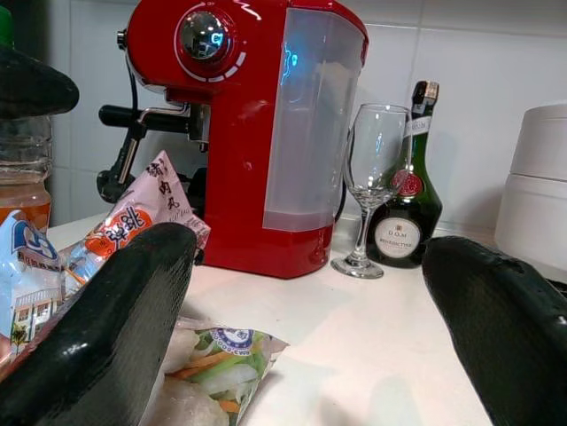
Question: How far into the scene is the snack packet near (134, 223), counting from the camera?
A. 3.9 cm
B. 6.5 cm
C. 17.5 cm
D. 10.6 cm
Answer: C

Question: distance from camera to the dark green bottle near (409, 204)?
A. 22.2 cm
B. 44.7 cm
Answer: B

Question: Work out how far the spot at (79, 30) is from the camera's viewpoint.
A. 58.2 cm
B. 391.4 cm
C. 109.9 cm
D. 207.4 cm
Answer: A

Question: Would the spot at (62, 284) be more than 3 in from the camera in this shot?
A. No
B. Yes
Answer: B

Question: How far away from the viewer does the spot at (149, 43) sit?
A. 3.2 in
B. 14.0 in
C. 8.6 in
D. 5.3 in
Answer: B

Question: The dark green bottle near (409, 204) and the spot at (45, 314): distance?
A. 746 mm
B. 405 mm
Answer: B

